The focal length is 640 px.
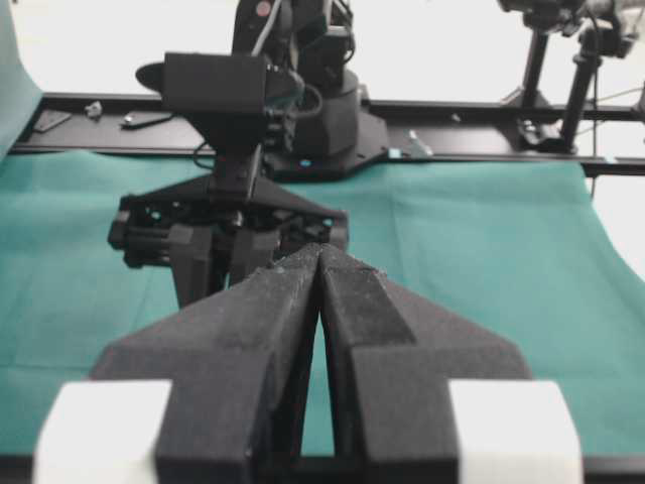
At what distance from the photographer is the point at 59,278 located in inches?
21.29

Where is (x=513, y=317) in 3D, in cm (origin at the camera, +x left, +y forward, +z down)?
(-16.4, 52.1, 6.4)

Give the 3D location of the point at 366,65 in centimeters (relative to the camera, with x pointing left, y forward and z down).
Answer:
(-7.9, 92.0, -24.8)

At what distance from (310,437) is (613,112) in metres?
0.65

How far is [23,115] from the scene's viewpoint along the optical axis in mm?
729

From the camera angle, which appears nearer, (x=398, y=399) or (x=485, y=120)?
(x=398, y=399)

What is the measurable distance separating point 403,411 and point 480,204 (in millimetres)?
619

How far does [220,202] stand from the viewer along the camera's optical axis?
1.160ft

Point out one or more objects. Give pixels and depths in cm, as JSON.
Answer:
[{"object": "black rail", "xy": [474, 142], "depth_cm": 76.4}]

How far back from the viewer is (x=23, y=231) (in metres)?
0.59

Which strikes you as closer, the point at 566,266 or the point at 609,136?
the point at 566,266

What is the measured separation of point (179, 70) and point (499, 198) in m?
0.43

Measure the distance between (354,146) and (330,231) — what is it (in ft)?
1.22

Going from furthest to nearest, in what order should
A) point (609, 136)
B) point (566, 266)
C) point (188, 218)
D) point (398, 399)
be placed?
point (609, 136), point (566, 266), point (188, 218), point (398, 399)

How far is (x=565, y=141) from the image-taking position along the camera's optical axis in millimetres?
756

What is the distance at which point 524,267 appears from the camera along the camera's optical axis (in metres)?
0.57

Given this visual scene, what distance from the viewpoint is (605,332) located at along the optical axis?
1.684 ft

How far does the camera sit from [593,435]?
1.432ft
